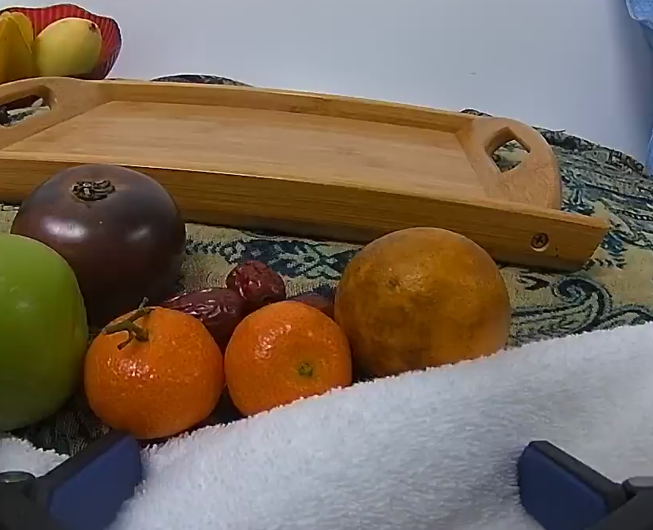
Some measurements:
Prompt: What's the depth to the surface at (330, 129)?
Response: 439 mm

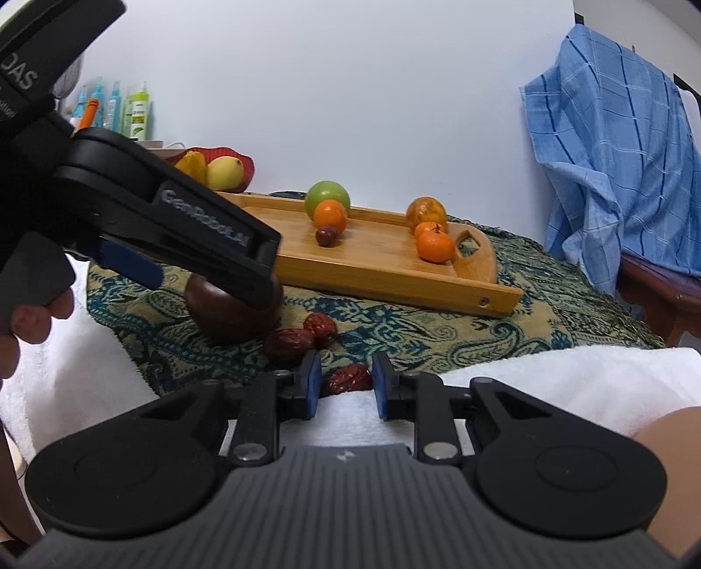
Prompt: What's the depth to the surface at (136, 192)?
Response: 80 mm

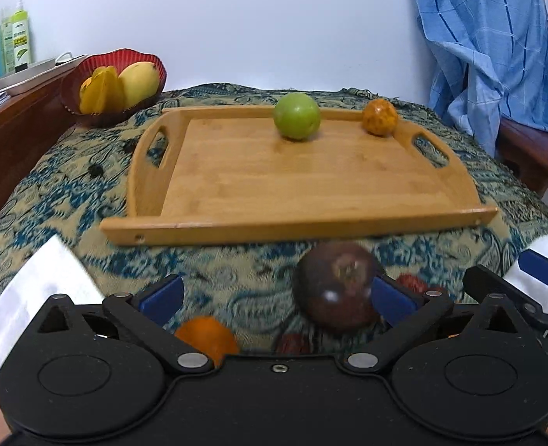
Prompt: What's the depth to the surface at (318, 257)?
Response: 182 mm

